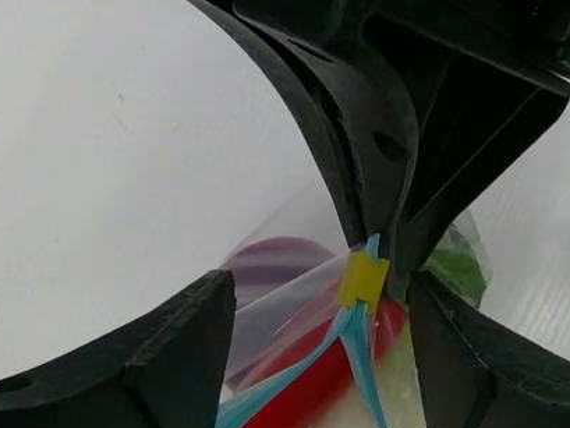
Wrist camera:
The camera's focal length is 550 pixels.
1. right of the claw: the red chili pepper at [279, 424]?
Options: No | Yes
No
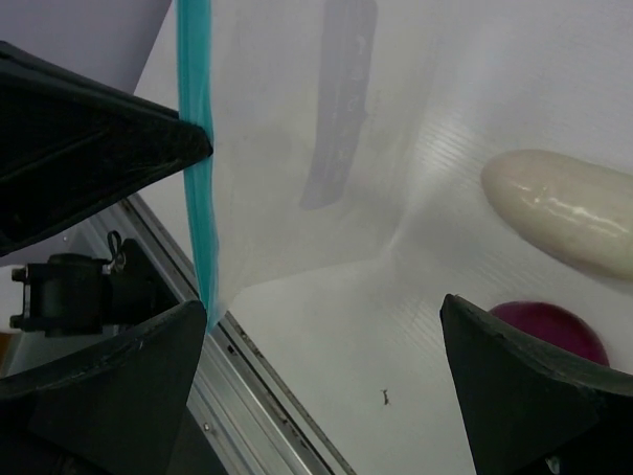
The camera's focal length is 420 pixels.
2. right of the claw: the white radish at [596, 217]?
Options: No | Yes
Yes
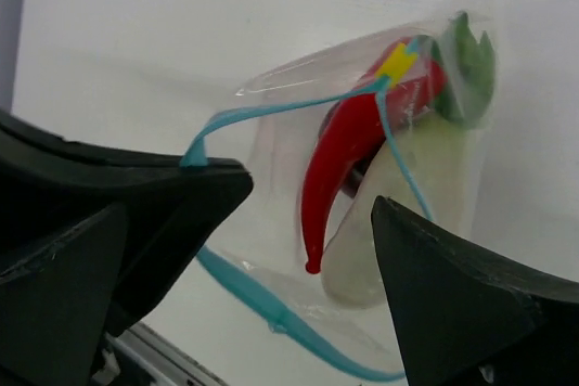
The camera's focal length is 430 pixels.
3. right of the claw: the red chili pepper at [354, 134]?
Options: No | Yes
Yes
